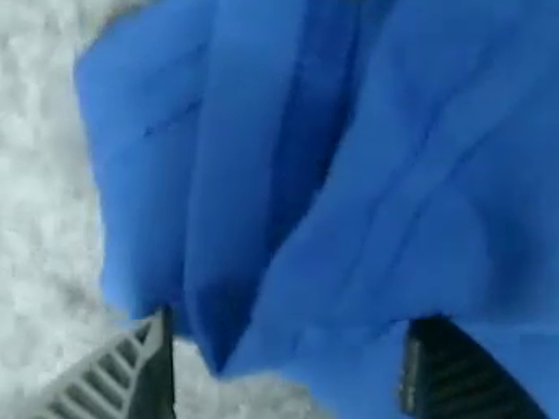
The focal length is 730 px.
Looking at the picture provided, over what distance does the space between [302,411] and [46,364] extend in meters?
0.059

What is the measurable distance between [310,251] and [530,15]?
0.050 m

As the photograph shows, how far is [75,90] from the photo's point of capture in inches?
4.91

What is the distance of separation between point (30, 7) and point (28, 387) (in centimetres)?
8.6

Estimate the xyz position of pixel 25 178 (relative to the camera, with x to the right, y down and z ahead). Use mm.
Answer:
(-47, -6, 134)

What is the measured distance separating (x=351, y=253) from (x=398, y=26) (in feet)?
0.122

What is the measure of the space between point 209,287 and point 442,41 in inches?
2.16

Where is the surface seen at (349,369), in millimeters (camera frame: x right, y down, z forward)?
(13, 30, 138)

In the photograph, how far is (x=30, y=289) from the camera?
147 mm

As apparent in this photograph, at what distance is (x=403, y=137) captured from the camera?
12.2 centimetres

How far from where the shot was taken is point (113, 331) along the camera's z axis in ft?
0.507

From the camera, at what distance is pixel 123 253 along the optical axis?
12.5 cm

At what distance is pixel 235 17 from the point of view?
115 mm

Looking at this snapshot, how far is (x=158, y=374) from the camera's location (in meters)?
0.117

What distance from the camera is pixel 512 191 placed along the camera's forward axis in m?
0.126

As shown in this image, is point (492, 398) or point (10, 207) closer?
point (492, 398)

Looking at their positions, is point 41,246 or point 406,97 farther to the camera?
point 41,246

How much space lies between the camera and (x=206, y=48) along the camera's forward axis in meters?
0.118

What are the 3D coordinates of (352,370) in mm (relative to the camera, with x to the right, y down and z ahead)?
(14, 30, 138)

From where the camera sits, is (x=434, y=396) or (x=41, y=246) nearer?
(x=434, y=396)

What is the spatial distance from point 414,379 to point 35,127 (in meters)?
0.077
